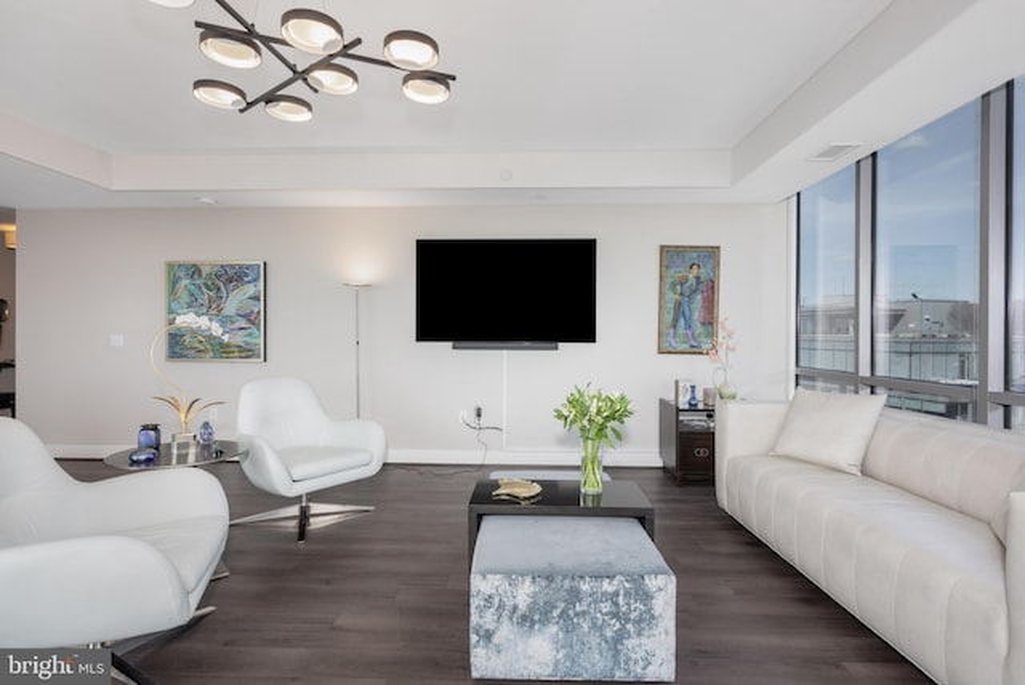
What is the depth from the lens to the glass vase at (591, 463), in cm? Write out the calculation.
Edges: (591, 438), (591, 495)
Real span across the line of sight ~ 27.2 cm
Span in the image = 495 - 438 = 57 px
Focal length ~ 520 px
Distance from the camera = focal length * real span / span in the image = 520 * 27.2 / 57 = 248.1 cm
